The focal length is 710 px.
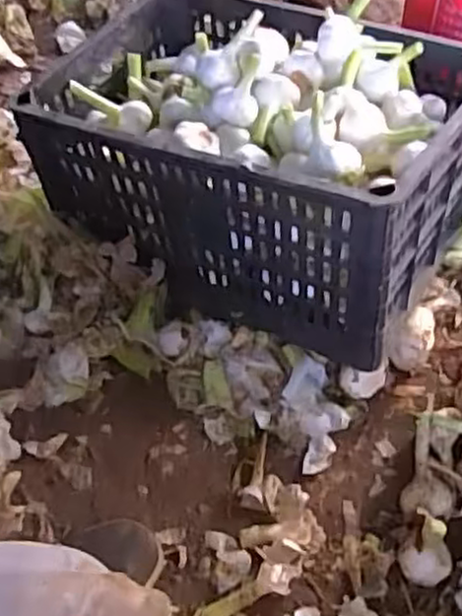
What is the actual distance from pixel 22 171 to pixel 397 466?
64.1 centimetres

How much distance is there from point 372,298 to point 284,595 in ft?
1.031

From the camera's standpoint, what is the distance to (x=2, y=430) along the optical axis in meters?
0.732

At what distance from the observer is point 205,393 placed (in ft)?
2.739

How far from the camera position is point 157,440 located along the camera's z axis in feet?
2.655

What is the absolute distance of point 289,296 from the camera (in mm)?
800

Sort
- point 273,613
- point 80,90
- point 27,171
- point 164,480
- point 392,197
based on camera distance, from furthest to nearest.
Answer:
point 27,171 > point 80,90 > point 164,480 > point 273,613 > point 392,197

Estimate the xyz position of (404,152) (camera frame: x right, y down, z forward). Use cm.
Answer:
(18.4, -16.5, 76.3)

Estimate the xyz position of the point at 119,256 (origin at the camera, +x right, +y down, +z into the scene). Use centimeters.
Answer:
(-13.6, -6.2, 87.6)

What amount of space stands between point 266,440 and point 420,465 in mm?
171

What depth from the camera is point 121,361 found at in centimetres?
84.5

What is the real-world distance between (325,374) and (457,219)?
271 millimetres

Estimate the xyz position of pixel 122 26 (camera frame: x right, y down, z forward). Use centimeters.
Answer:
(-13.5, -35.1, 91.3)

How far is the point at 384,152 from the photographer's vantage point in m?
0.753

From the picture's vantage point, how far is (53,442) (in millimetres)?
784

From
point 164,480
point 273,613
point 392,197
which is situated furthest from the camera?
point 164,480

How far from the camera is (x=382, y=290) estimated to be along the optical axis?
69.9 cm

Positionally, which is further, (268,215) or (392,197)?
(268,215)

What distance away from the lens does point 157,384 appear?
84.6cm

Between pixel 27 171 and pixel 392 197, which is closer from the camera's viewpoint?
pixel 392 197

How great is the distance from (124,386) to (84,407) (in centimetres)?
5.3

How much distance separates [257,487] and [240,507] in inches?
1.11

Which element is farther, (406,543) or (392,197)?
(406,543)
